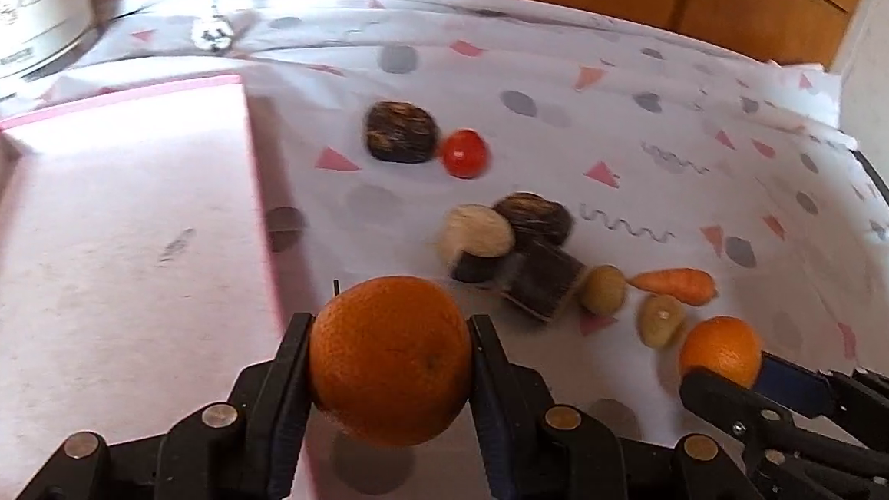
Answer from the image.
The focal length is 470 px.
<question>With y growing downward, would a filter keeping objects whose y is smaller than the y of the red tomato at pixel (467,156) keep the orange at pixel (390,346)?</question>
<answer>No</answer>
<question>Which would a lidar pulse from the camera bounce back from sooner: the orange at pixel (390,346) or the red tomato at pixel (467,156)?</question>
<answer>The orange</answer>
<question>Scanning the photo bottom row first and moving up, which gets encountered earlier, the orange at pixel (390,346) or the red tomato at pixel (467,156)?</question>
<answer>The orange</answer>
